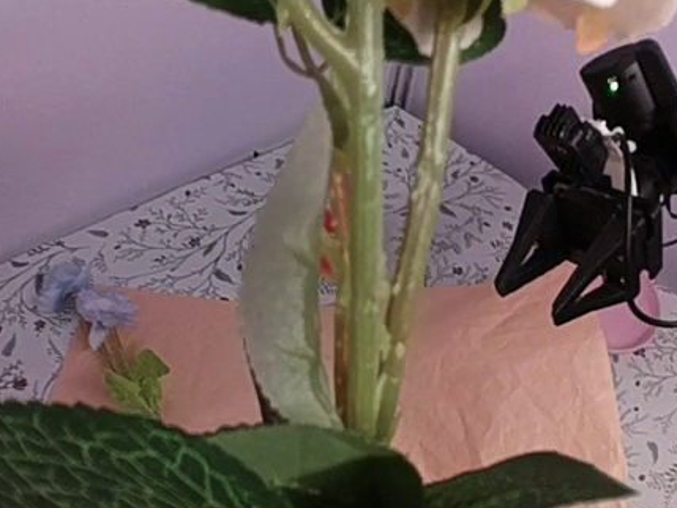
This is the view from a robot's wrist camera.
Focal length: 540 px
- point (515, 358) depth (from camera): 18 in.
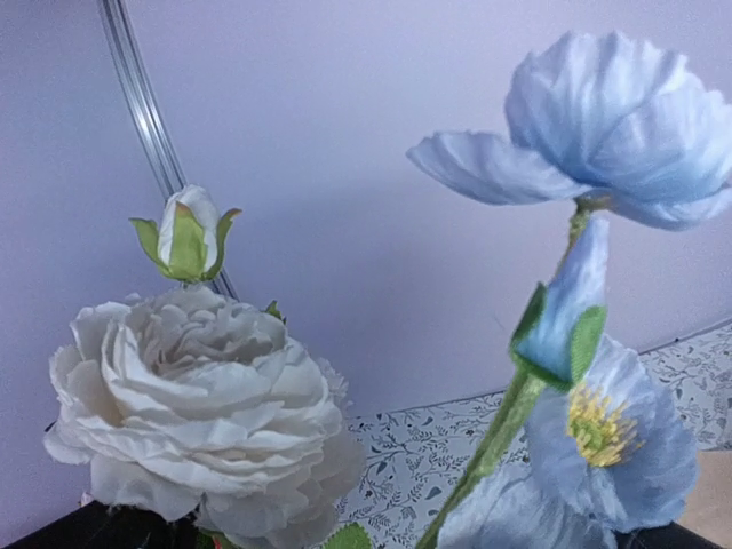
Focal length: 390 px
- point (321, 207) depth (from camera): 23 in.
